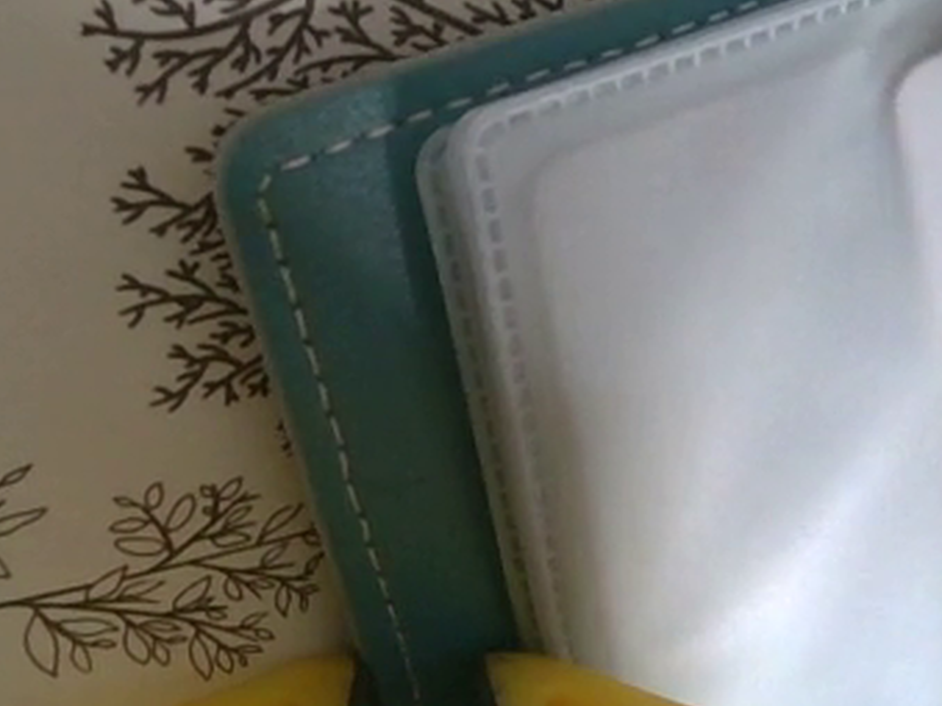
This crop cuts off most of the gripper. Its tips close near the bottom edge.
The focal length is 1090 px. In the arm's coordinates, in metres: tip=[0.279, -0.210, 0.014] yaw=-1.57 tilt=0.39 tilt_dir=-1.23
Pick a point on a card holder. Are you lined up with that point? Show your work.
Card holder: at (762, 262)
Going straight down, the gripper lands at: (424, 700)
Error right in the picture ≈ 0.026 m
Error up in the picture ≈ 0.038 m
Picture right, in the arm's axes = (cos(yaw), sin(yaw)) = (cos(-1.57), sin(-1.57)) = (0.001, -1.000)
Picture up, in the arm's axes = (-sin(yaw), cos(yaw)) = (1.000, 0.001)
Move = error right × picture right + error up × picture up = 0.026 × (0.001, -1.000) + 0.038 × (1.000, 0.001) = (0.038, -0.026) m
New position = tip + move = (0.279, -0.210) + (0.038, -0.026) = (0.317, -0.236) m
Length of the move = √(0.038² + (-0.026)²) = 0.046 m
Lined up (within 0.02 m)? 0.046 ≥ 0.02, so no
